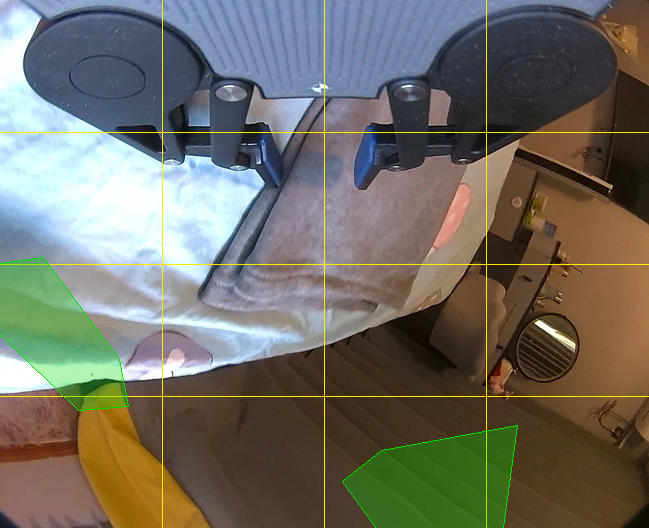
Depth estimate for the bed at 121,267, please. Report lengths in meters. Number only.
0.128

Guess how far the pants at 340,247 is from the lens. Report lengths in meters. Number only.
0.225

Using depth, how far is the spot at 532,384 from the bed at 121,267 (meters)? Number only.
2.194

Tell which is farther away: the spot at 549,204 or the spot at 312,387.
spot at 549,204

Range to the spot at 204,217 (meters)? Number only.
0.152

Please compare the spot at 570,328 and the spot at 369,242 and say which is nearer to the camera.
spot at 369,242

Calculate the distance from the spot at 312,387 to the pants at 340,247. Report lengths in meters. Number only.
0.919

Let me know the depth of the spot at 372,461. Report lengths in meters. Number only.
0.746

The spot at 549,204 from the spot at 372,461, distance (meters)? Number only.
1.702

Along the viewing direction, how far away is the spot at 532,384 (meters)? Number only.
1.480

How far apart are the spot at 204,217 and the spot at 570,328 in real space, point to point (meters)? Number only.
2.051

